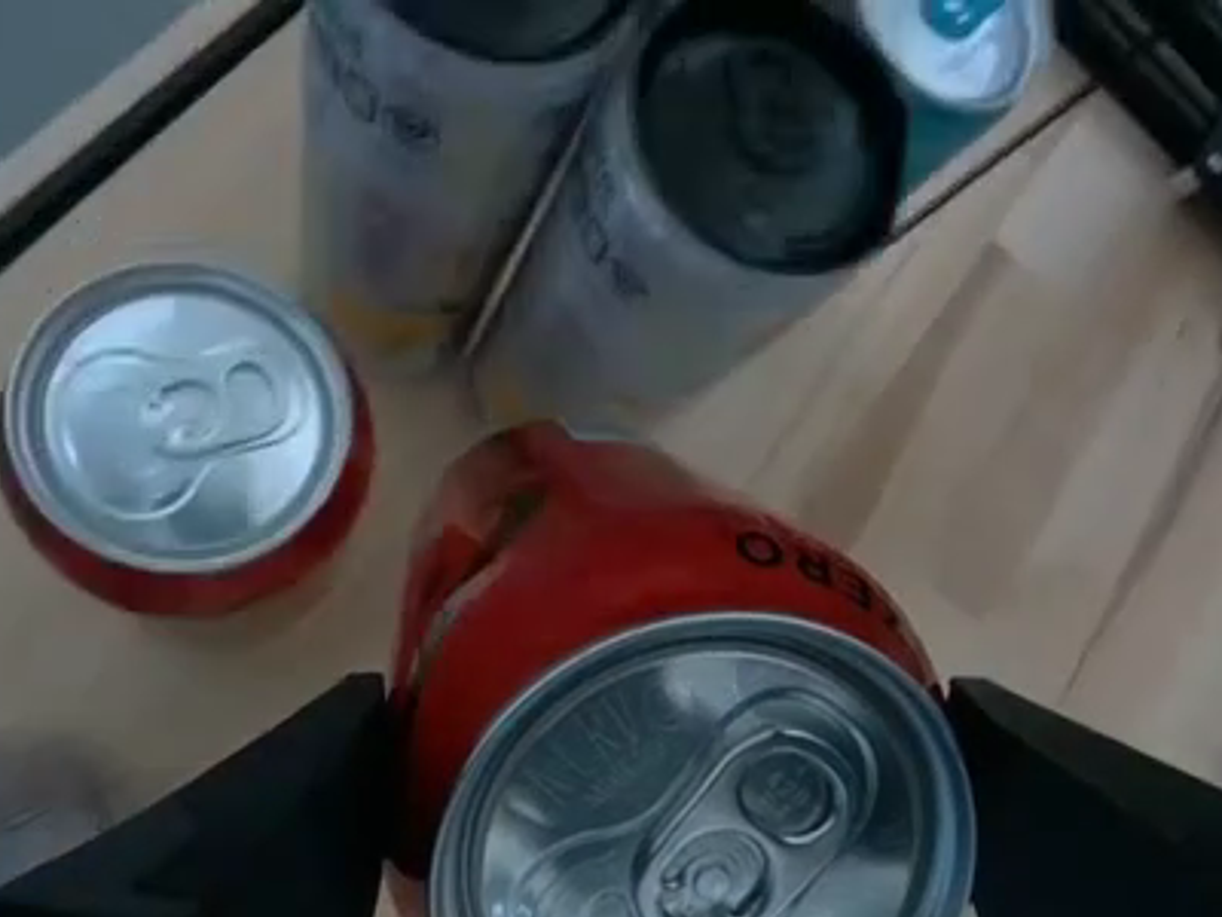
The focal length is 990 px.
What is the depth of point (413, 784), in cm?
9.7
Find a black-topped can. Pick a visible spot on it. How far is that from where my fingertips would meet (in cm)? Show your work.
Where the fingertips would meet: pixel (687, 733), depth: about 11.0 cm
Black-topped can: pixel (722, 215), depth: about 17.1 cm
Forward = object depth - fingertip depth = 17.1 - 11.0 = 6.1 cm
Right of the fingertips: about 1.2 cm
Down from the fingertips: about -7.9 cm
Total distance = sqrt(forward^2 + right^2 + down^2) = sqrt(6.1^2 + 1.2^2 + (-7.9)^2) = 10.1 cm
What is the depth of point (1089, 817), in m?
0.079
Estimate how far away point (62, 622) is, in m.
0.266
